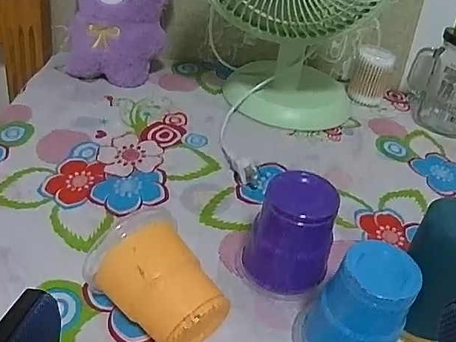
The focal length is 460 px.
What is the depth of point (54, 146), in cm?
45.8
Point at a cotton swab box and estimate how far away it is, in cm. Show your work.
Position in the image: (371, 76)
Opposite edges: (364, 105), (379, 47)
Apparent span = √((379 - 364)² + (105 - 47)²) = 60 px
Real span ≈ 8.6 cm
Distance = focal length · real span / apparent span = 460 · 8.6 / 60 = 65.9 cm
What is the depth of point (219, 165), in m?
0.473
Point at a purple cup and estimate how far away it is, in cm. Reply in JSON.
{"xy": [293, 231], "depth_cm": 30.6}
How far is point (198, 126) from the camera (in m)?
0.531
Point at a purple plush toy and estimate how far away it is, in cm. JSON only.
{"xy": [122, 1], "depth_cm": 53.9}
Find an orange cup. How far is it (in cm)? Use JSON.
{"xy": [160, 287], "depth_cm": 26.7}
